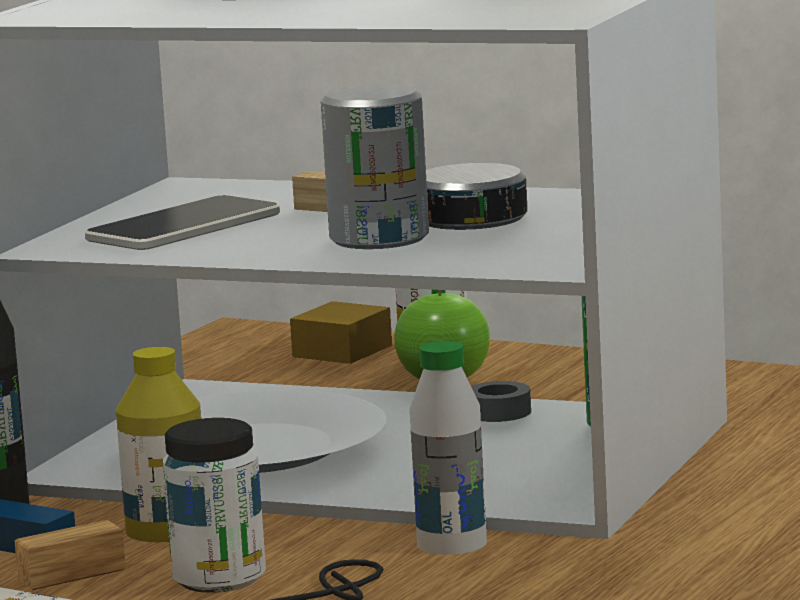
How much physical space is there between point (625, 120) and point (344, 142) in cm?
21.3

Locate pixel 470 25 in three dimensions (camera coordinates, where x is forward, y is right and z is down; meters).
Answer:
(2.036, 0.048, -0.188)

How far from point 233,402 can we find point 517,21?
48.3 cm

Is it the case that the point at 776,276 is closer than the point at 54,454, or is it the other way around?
the point at 54,454

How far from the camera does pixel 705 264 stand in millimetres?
2263

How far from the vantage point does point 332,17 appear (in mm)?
2109

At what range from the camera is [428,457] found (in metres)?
2.046

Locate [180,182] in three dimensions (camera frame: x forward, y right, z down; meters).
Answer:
(2.448, -0.181, -0.097)

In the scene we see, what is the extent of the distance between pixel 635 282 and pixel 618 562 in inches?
8.21

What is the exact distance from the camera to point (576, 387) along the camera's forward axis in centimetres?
245.4

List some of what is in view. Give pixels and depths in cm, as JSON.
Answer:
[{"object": "block", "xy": [70, 554], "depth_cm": 204.1}]

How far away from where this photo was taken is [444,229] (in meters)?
2.219

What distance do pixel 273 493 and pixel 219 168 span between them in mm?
2439

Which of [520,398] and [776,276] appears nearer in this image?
[520,398]

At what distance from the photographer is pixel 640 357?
2123mm

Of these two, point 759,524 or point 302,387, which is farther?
point 302,387

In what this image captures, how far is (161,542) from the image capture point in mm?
2120

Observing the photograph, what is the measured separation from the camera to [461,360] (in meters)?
2.043
